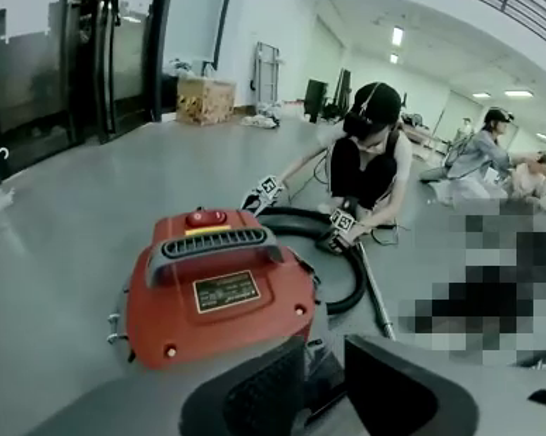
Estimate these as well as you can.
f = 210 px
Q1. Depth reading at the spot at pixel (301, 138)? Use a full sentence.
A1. Looking through the camera, the spot at pixel (301, 138) is about 2.61 metres away.

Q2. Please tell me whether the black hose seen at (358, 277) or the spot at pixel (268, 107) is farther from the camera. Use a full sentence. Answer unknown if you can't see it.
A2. Comparing the spot at pixel (268, 107) and the black hose seen at (358, 277), the more distant object is the spot at pixel (268, 107).

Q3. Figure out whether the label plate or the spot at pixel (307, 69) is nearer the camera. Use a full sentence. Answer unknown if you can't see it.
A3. Weighing the spot at pixel (307, 69) against the label plate for camera distance, the nearer is the label plate.

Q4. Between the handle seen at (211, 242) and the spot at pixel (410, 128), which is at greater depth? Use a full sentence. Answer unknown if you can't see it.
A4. When the handle seen at (211, 242) and the spot at pixel (410, 128) are compared by camera distance, the farther is the spot at pixel (410, 128).

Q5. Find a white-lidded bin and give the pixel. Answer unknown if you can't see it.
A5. unknown

